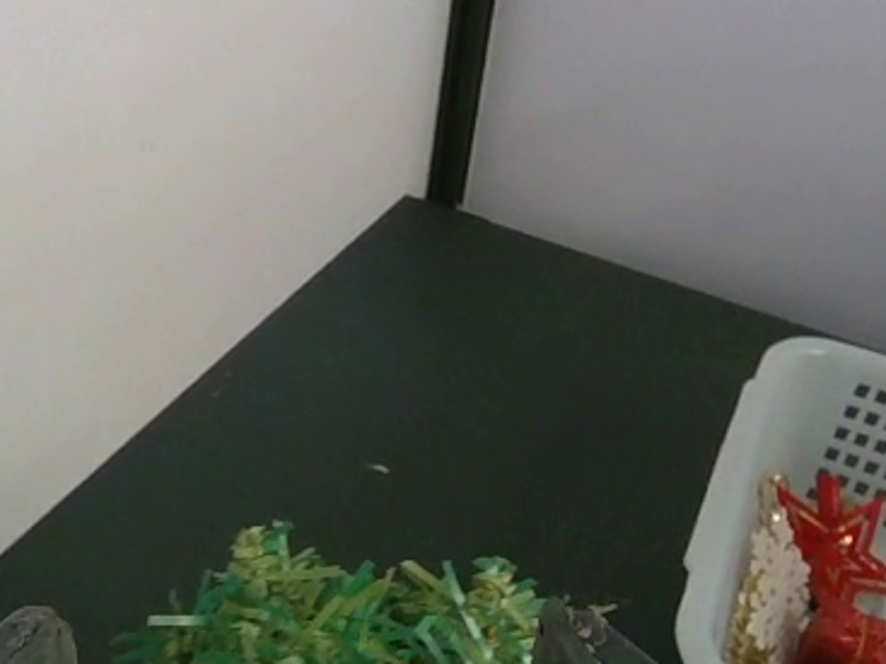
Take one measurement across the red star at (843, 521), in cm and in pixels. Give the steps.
Physical span ≈ 6.5 cm
Opposite edges: (825, 472), (869, 593)
Apparent span = sqrt((869 - 825)^2 + (593 - 472)^2) = 129 px
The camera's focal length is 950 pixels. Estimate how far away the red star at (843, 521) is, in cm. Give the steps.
Depth = focal length * physical span / apparent span = 950 * 6.5 / 129 = 47.9 cm
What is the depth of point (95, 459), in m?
0.57
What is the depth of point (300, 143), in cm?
64.0
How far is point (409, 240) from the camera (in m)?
0.78
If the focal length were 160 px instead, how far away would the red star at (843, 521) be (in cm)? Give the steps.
Depth = focal length * physical span / apparent span = 160 * 6.5 / 129 = 8.1 cm
